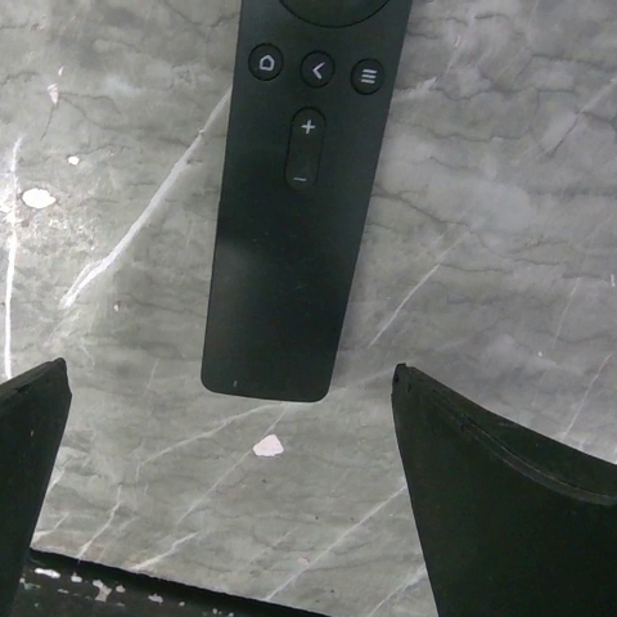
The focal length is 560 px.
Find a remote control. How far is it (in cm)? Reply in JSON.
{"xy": [320, 45], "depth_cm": 12.7}
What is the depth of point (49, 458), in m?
0.136
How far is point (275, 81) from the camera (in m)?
0.130
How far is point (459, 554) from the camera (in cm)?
10.1
